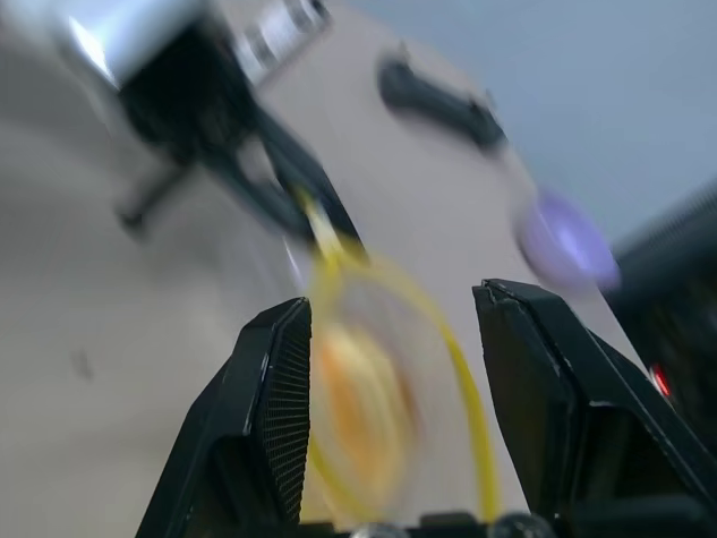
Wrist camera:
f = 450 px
> Camera distance of point (77, 381)? Round it.
~0.21 meters.
> What depth would a depth sensor at the camera report for point (172, 480)? Round it.
~0.06 meters.
> Point (616, 372) and point (494, 315): which one is nearer to the camera?
Point (616, 372).
> Check the photo: how much farther is point (544, 219) than point (287, 519)? Round it.
~0.44 meters.
> In this picture, how far from the camera is point (432, 107)? Round it.
~0.56 meters.
> Tell me how far it is between point (494, 315) and point (287, 519). Round it.
~0.05 meters.
> How far off is point (172, 480) from point (544, 219)? Round it.
~0.52 meters.
> Roughly how far is point (77, 381) from point (432, 107) in the actual scene? Round it.
~0.49 meters.
